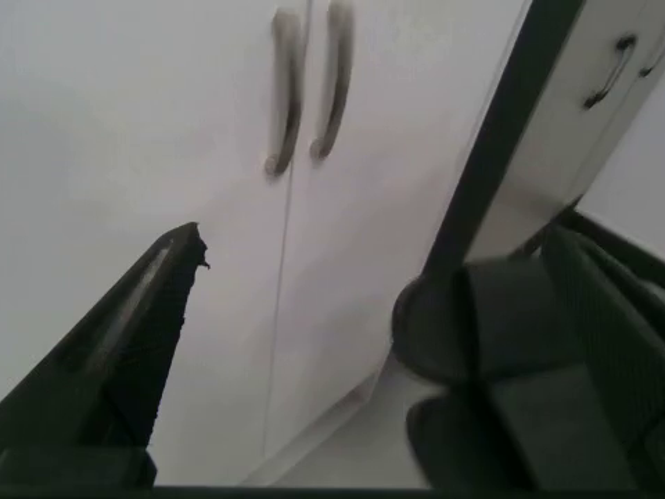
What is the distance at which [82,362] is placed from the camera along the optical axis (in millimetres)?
80

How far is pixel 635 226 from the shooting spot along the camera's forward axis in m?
1.066

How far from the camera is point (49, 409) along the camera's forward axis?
0.232 feet

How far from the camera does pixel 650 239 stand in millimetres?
1058
